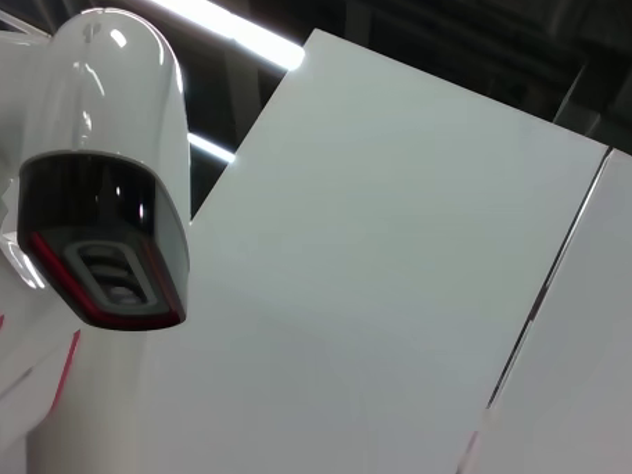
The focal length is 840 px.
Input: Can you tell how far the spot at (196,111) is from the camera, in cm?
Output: 507.3 centimetres
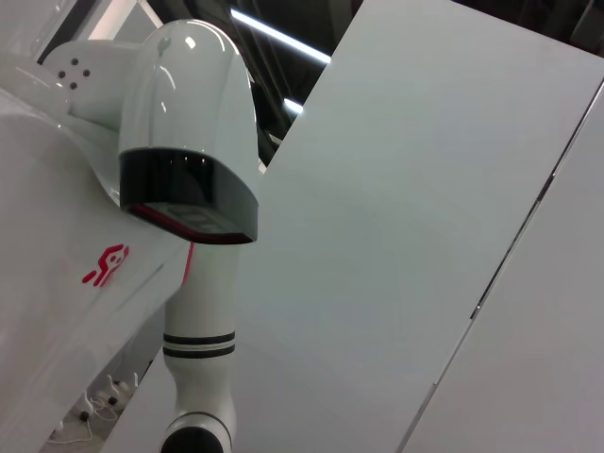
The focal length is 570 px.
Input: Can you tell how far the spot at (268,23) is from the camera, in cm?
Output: 511.0 centimetres
